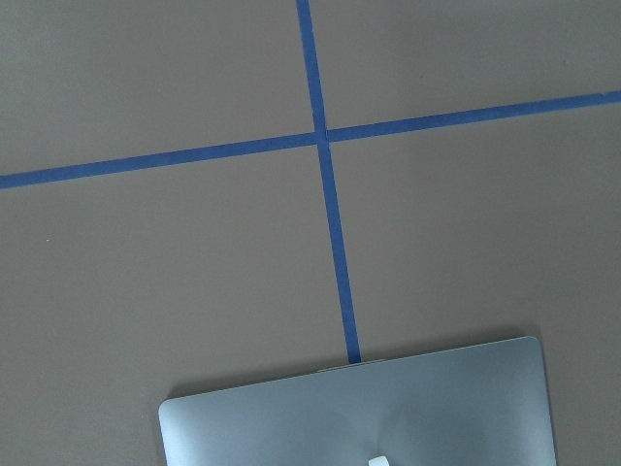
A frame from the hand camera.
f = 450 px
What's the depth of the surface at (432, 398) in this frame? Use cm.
36.3
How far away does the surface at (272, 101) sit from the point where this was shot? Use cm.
35.7
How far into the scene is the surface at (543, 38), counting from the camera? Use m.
0.367
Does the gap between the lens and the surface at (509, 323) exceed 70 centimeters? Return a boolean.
False
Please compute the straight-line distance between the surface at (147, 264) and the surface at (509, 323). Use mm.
297
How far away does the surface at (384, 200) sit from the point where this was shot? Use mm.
364
